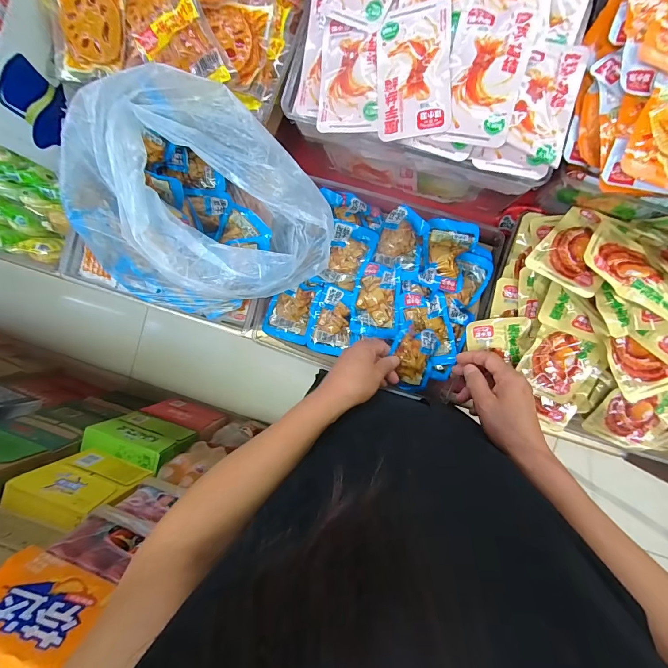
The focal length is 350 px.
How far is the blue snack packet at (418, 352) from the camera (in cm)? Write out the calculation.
Endpoints: (412, 324), (412, 388)
True size ≈ 8.8 cm
Size in the image = 388 - 324 = 64 px
Depth = focal length · true size / size in the image = 350 · 8.8 / 64 = 48.1 cm
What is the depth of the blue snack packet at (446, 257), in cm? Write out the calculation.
Endpoints: (454, 220), (445, 292)
True size ≈ 9.6 cm
Size in the image = √((454 - 445)² + (292 - 220)²) = 73 px
Depth = focal length · true size / size in the image = 350 · 9.6 / 73 = 46.0 cm
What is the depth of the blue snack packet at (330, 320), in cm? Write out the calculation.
Endpoints: (338, 287), (326, 354)
True size ≈ 10.2 cm
Size in the image = √((338 - 326)² + (354 - 287)²) = 68 px
Depth = focal length · true size / size in the image = 350 · 10.2 / 68 = 52.5 cm
